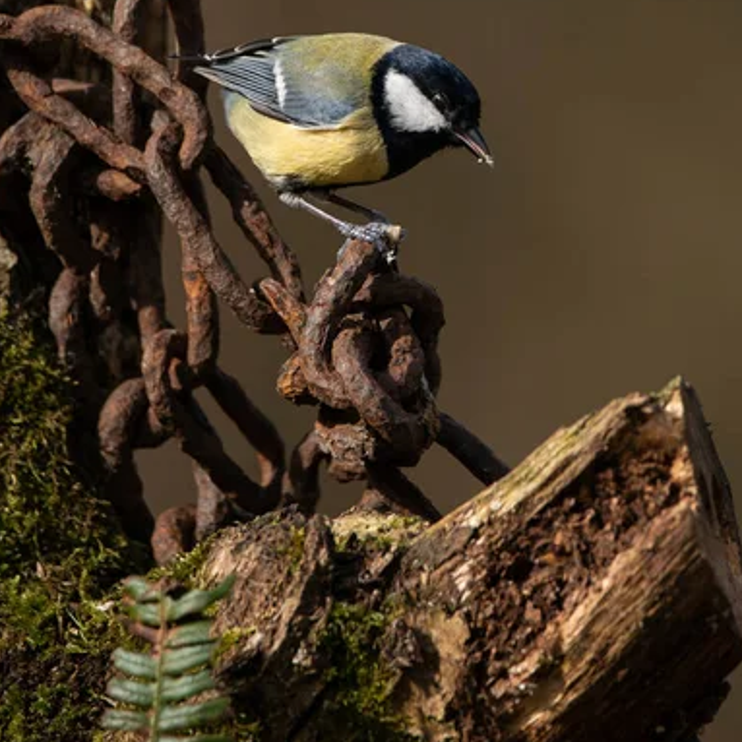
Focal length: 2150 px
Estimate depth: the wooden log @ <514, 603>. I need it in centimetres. About 83.1 cm
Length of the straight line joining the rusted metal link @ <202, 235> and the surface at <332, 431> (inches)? About 4.1 in
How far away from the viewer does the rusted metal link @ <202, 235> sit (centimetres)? About 93.8 cm
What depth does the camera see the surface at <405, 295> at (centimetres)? About 93.0 cm
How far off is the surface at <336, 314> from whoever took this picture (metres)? About 0.897 m
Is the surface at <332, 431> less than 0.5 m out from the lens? No
